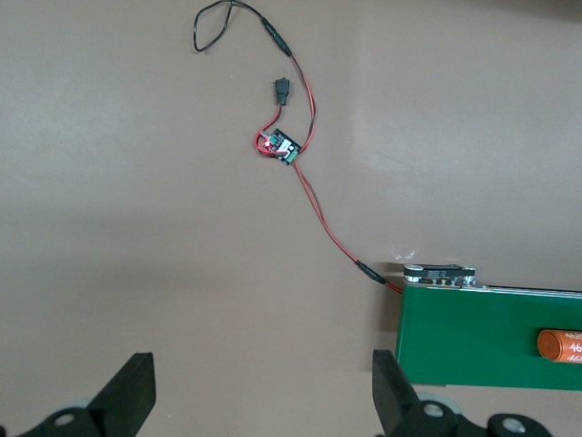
**Does the small circuit board located at (284, 146) fall at a range of less than 50 inches from the camera?**
Yep

**How far into the scene is the orange cylinder located at (565, 344), counting from the camera? [inches] Leave out the unit.**
20.6

**Could you estimate how far pixel (57, 56) is from the camera? [inches] Leave out the unit.**
21.3

**depth of pixel (298, 295)
[inches] Leave out the unit.**
23.7

**what is distance between the small circuit board located at (284, 146) and the orange cylinder located at (565, 344)
[inches] Leave out the unit.**
19.5

**Work out whether pixel (148, 368) or pixel (276, 266) is the more distant one.**
pixel (276, 266)

